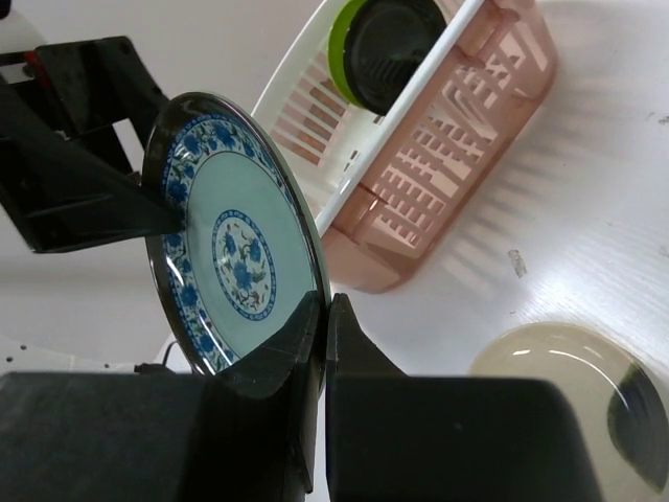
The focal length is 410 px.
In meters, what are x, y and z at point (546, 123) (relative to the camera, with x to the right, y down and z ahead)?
(0.211, -0.129, 0.424)

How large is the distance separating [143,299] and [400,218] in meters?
0.669

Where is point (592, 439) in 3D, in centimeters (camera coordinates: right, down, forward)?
(17.9, 13.8, 29.3)

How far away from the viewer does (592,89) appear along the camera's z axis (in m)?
0.401

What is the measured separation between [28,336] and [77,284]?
5.57 inches

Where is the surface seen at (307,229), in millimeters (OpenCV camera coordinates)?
(-12, -6, 140)

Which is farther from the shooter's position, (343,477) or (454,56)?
(454,56)

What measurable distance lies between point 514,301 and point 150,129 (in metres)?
0.332

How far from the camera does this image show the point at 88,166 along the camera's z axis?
0.205 meters

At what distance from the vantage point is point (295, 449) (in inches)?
2.36

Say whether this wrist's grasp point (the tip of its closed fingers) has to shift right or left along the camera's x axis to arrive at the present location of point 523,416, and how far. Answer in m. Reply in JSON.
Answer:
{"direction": "right", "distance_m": 0.020}

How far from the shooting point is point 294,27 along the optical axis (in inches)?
29.02

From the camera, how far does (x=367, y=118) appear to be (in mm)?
648

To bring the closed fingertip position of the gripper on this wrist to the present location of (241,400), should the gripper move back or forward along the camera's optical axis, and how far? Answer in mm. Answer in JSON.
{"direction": "back", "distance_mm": 107}

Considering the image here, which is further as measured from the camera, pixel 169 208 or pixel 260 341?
pixel 169 208

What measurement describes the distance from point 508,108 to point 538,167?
6.7cm

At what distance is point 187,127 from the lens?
0.185m

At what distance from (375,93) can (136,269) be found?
0.599m

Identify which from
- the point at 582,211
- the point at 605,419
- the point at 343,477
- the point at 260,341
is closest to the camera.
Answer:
the point at 343,477

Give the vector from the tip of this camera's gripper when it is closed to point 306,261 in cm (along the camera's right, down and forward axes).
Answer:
(-0.8, -1.4, 0.2)

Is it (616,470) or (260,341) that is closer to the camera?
(260,341)

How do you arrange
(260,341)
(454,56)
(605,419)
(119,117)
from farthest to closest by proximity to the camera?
(454,56) > (605,419) > (119,117) > (260,341)

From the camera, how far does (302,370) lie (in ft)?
0.257

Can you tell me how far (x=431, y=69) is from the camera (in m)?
0.330

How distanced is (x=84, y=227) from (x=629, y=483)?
0.372 m

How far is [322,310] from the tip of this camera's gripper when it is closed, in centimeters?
2.3

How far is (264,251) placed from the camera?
17.6 cm
